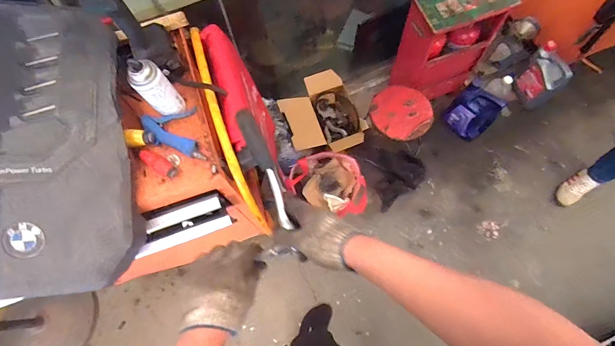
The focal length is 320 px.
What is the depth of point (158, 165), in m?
0.65
